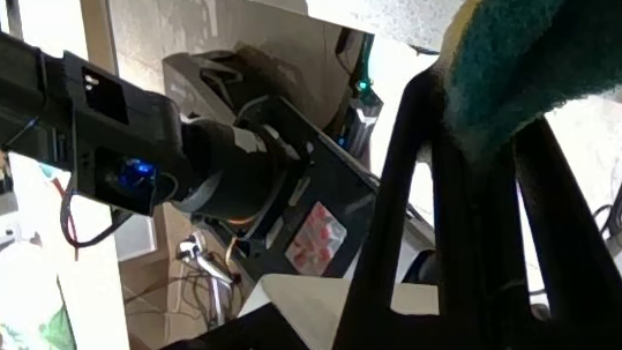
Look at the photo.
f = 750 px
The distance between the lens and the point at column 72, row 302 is 160 cm.
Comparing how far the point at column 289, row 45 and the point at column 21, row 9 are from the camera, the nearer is the point at column 21, row 9.
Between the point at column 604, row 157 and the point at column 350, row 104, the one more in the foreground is the point at column 604, row 157.
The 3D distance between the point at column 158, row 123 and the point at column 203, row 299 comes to 288 cm.
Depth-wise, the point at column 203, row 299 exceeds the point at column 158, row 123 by 279 cm.
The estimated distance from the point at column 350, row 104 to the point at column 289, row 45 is 33 cm.
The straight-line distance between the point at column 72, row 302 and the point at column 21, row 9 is 60 cm.
